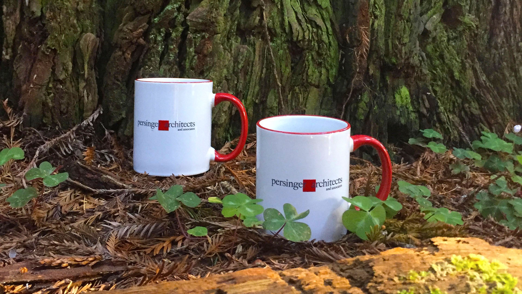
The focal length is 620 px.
> What distance is there between the white ceramic mug at x=311, y=168 and the red mug rim at x=300, y=133?
Close to 1.2 in.
> Do you think the red mug rim at x=300, y=133 or the mug base at x=169, y=174 is closer to the camera?
The red mug rim, I think.
> Tell me the distance between the camera and the white ceramic mug at x=311, y=168.
20.4 in from the camera.
> What is the distance between the camera and the point at x=54, y=80?
That's 28.9 in.
> The mug base at x=169, y=174 to the point at x=54, y=80, how far?
Roughly 7.3 in.
